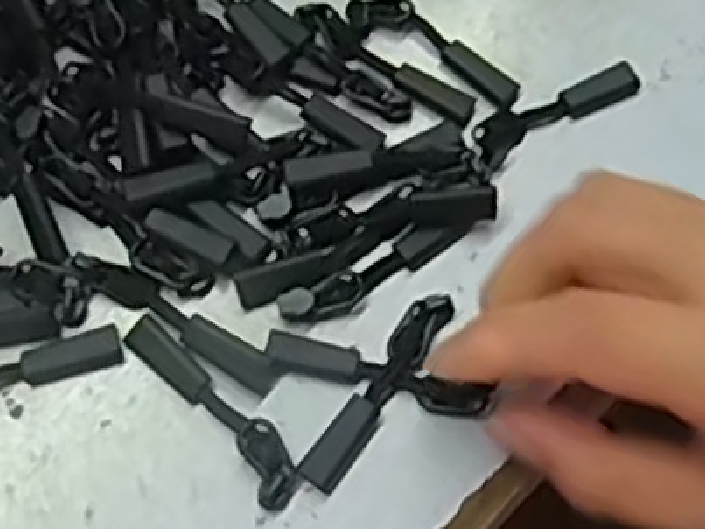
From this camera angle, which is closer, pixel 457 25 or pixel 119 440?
pixel 119 440

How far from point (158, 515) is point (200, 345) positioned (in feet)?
0.134

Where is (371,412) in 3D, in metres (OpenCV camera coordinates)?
(0.005, 0.036, 0.263)

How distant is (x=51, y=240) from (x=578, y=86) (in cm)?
15.0

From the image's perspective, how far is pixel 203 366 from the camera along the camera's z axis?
26.5 centimetres

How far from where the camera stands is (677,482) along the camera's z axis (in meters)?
0.226

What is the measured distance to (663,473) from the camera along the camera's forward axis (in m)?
0.227

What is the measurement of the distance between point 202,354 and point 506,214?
0.290 feet

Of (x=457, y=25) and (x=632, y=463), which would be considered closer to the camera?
(x=632, y=463)

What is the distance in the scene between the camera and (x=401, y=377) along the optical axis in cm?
26.6

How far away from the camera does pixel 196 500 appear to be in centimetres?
25.8

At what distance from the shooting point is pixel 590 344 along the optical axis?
214 mm

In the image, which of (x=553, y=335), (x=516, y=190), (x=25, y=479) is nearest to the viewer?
(x=553, y=335)

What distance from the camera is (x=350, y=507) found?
259mm

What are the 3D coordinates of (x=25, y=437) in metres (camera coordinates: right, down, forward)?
(-0.078, 0.041, 0.261)

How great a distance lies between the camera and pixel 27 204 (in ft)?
0.899

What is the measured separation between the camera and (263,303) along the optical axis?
0.895 feet

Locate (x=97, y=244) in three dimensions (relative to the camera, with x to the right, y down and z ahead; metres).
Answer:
(-0.066, -0.006, 0.277)

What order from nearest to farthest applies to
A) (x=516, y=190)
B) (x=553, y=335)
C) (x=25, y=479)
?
(x=553, y=335) < (x=25, y=479) < (x=516, y=190)

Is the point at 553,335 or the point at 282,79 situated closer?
the point at 553,335

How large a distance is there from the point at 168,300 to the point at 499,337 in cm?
9.1

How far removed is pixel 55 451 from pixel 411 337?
0.090m

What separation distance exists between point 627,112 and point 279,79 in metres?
0.100
